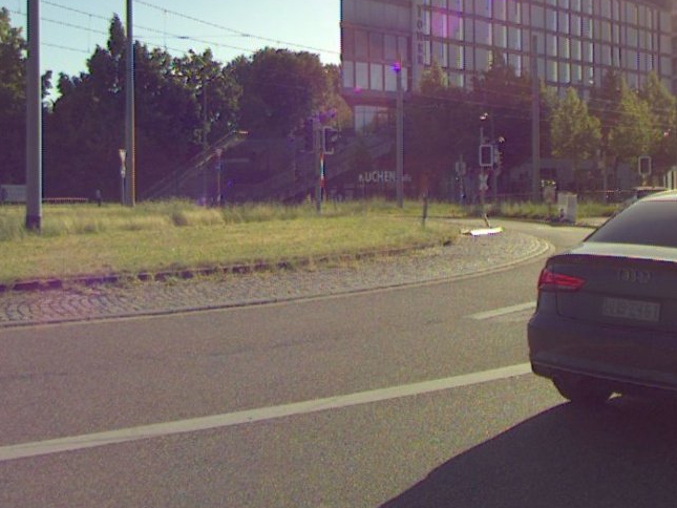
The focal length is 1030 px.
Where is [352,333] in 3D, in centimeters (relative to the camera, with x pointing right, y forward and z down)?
(10, 898, 64)

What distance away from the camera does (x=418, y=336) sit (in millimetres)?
8940

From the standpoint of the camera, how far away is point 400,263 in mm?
14876

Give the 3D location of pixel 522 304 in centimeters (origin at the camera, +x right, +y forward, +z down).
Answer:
(102, 599, 27)

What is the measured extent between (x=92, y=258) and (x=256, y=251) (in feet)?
8.92

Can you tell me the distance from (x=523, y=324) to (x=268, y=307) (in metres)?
4.99

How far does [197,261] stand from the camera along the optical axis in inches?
545

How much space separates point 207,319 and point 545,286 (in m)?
4.16

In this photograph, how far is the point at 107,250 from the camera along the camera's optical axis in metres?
13.8

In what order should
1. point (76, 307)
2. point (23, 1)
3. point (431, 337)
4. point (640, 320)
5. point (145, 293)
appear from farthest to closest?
point (23, 1)
point (145, 293)
point (76, 307)
point (431, 337)
point (640, 320)

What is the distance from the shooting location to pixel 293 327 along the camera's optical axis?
9145 mm

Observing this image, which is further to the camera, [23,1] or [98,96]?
[98,96]

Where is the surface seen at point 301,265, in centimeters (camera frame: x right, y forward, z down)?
(-52, 1392, 13)

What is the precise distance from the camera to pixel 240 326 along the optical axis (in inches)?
364

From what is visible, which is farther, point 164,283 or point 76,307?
point 164,283

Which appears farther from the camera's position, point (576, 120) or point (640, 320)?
point (576, 120)

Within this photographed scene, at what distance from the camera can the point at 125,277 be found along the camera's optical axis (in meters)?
12.1

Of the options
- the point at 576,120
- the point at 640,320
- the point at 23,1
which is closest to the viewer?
the point at 640,320

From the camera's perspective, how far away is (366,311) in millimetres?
10342

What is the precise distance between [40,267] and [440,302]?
474cm

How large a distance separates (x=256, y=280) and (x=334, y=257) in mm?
2885

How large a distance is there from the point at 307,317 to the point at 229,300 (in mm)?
1384

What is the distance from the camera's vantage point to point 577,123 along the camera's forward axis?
7498 cm
